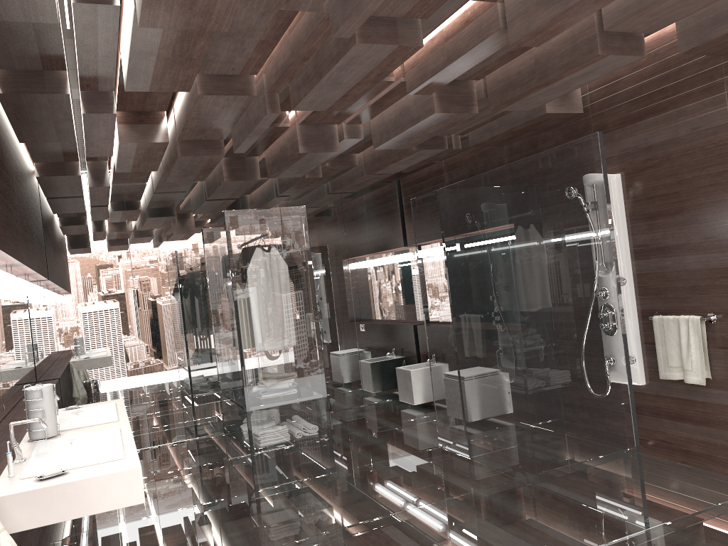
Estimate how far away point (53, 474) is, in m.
2.272
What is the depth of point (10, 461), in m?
2.339
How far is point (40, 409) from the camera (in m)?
2.966
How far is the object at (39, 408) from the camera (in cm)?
303.1
